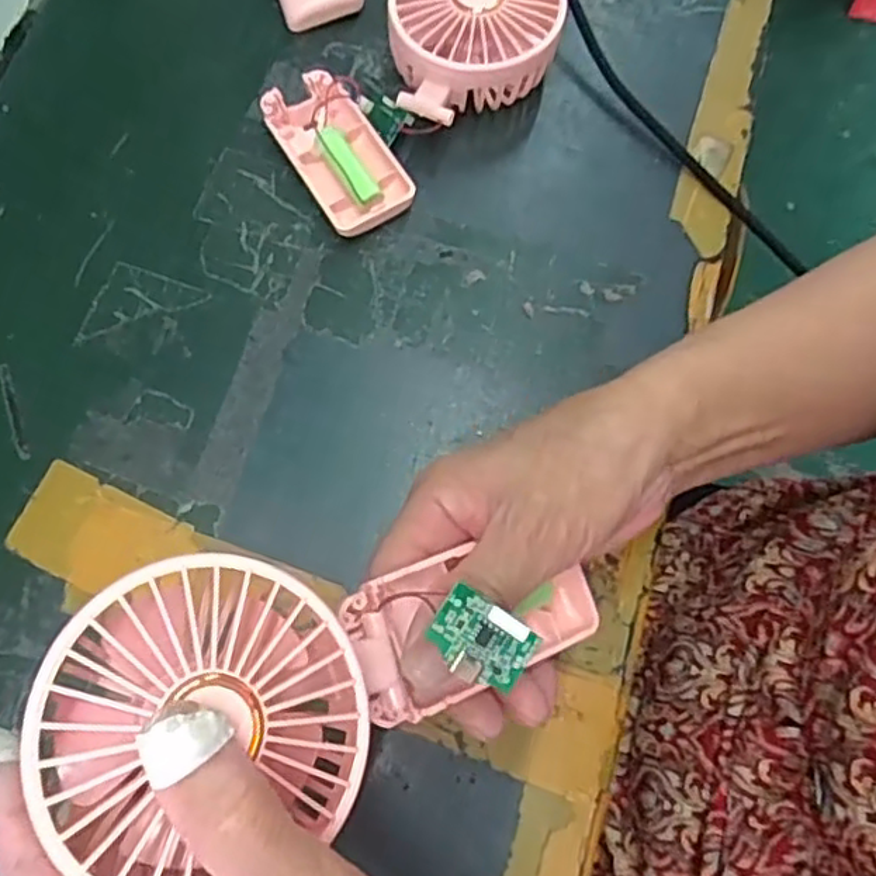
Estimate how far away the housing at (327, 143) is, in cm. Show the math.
Edge pixels: (274, 87), (370, 232)
Actual size: about 8.9 cm
Size in the image = sqrt((370 - 274)^2 + (232 - 87)^2) = 174 px
Focal length: about 810 px
Distance from the camera = focal length * actual size / size in the image = 810 * 8.9 / 174 = 41.4 cm
